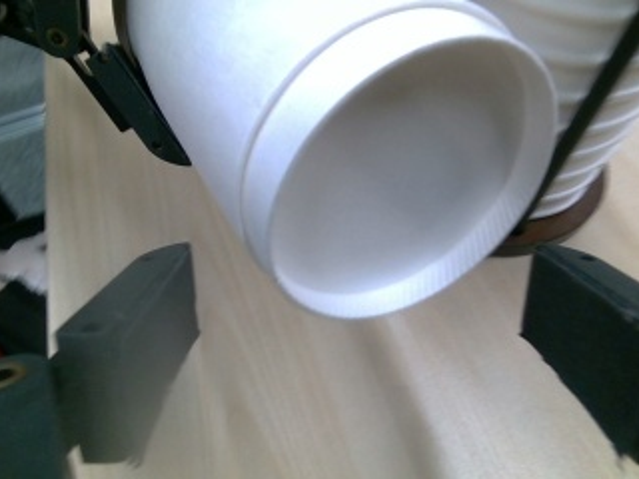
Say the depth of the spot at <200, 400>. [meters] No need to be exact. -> 0.17 meters
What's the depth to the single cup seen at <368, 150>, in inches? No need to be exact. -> 3 inches
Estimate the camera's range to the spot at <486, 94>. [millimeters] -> 74 millimeters
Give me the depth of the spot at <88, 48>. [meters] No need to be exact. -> 0.12 meters
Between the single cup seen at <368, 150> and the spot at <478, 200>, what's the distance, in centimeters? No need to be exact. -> 3 centimeters
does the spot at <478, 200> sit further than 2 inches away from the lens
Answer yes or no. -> yes
